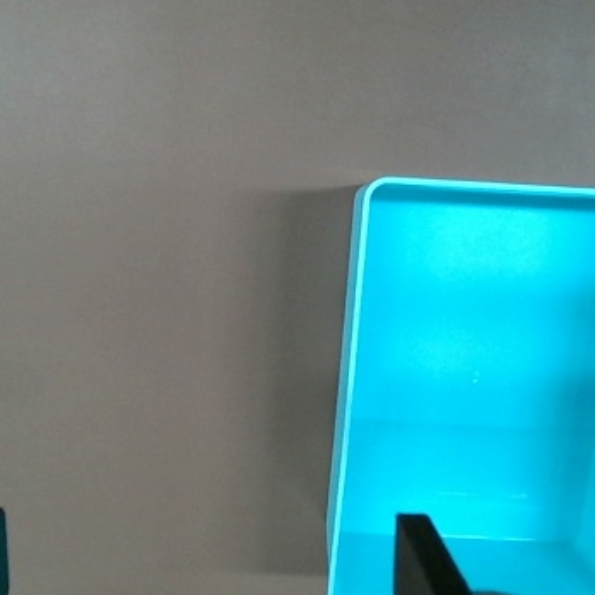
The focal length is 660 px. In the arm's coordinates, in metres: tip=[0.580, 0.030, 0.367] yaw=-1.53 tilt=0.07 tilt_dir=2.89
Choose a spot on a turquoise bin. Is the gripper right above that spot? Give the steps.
Turquoise bin: pixel (532, 325)
Where the gripper would land: (240, 284)
Offset right in the image ≈ 0.225 m
Offset up in the image ≈ -0.035 m
Image right, in the arm's axes = (cos(yaw), sin(yaw)) = (cos(-1.53), sin(-1.53)) = (0.041, -0.999)
Image up, in the arm's axes = (-sin(yaw), cos(yaw)) = (0.999, 0.041)
Move = offset right × image right + offset up × image up = 0.225 × (0.041, -0.999) + (-0.035) × (0.999, 0.041) = (-0.026, -0.226) m
Goal = tip + move = (0.580, 0.030) + (-0.026, -0.226) = (0.554, -0.196) m
Distance to move = √((-0.026)² + (-0.226)²) = 0.227 m
Lined up (within 0.02 m)? 0.227 ≥ 0.02, so no
